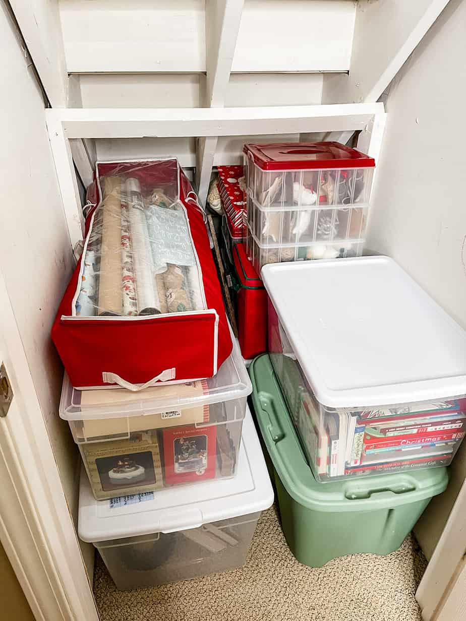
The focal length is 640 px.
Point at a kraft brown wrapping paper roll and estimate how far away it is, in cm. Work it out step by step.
Location: (110, 249)
Edges: (109, 313), (112, 177)
Size in the image = √((112 - 109)² + (313 - 177)²) = 136 px
Real size ≈ 36.1 cm
Depth = focal length · real size / size in the image = 640 · 36.1 / 136 = 169.9 cm
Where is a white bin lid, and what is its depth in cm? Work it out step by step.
Location: (182, 501)
Edges: (77, 529), (268, 475)
Size in the image = √((268 - 77)² + (529 - 475)²) = 198 px
Real size ≈ 51.5 cm
Depth = focal length · real size / size in the image = 640 · 51.5 / 198 = 166.5 cm
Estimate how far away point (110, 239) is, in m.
1.727
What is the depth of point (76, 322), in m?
1.411
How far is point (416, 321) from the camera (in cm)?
170.3
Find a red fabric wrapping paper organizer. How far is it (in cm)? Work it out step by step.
Location: (142, 285)
Edges: (137, 389), (149, 160)
Size in the image = √((149 - 137)² + (389 - 160)²) = 229 px
Real size ≈ 56.9 cm
Depth = focal length · real size / size in the image = 640 · 56.9 / 229 = 159.0 cm
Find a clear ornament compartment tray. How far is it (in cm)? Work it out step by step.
Location: (299, 250)
Edges: (247, 253), (363, 248)
Size in the image = √((363 - 247)² + (253 - 248)²) = 116 px
Real size ≈ 36.1 cm
Depth = focal length · real size / size in the image = 640 · 36.1 / 116 = 199.2 cm
